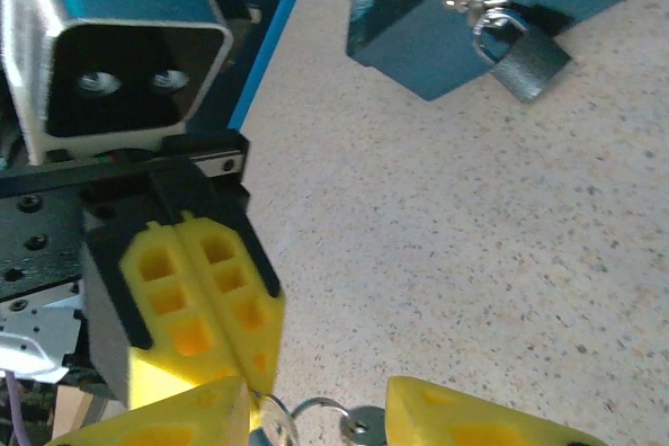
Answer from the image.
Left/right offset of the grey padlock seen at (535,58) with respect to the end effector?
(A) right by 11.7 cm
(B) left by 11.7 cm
A
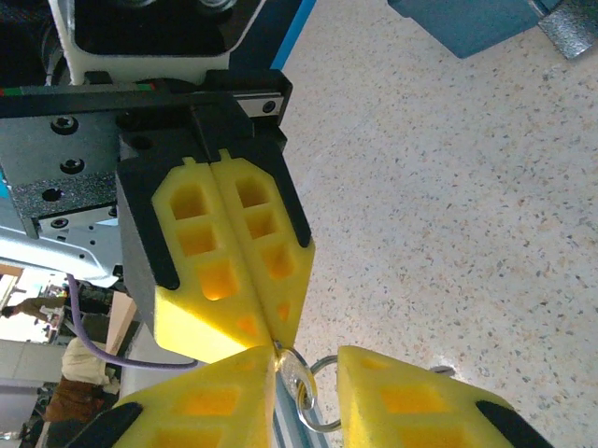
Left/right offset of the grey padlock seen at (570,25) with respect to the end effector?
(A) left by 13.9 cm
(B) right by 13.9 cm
B
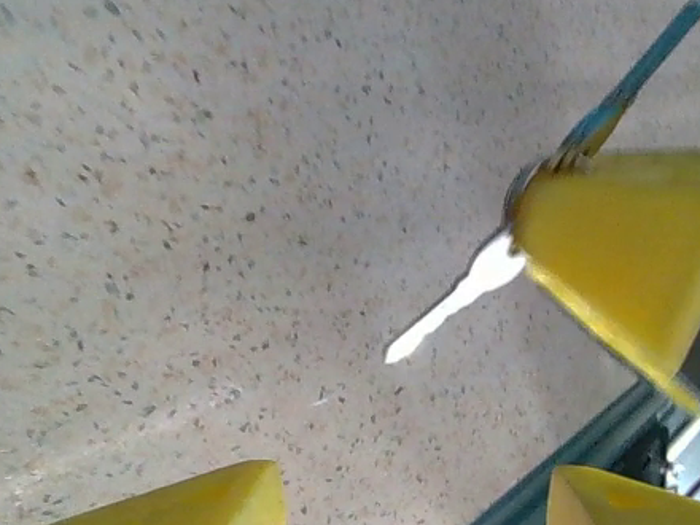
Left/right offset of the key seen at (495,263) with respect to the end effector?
right by 1.6 cm
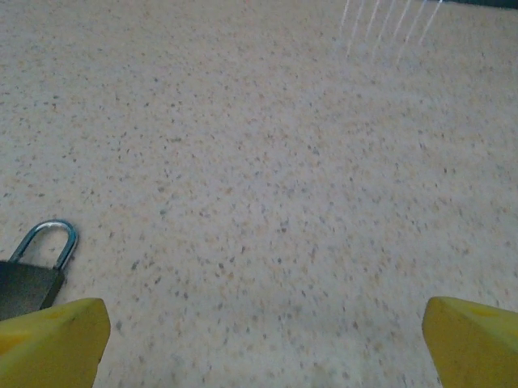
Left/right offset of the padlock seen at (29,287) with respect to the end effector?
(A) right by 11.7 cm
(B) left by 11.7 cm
B
